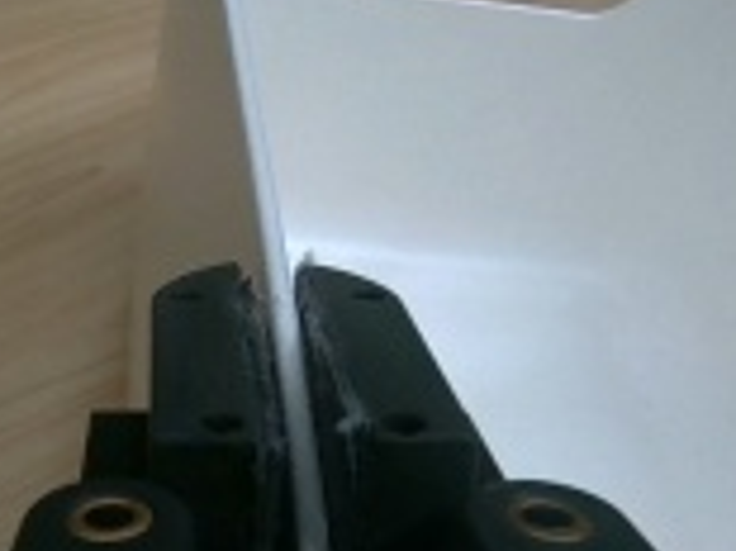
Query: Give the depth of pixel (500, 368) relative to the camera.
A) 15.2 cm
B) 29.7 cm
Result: B)
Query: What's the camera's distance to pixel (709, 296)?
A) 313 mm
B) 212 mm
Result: A)
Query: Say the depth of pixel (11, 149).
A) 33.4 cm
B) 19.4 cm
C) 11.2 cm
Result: A)
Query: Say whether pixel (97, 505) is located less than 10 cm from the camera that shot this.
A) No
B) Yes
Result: B)
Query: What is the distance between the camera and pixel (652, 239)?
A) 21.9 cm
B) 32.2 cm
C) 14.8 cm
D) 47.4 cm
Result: B)
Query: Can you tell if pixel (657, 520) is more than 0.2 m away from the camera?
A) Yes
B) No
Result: A)
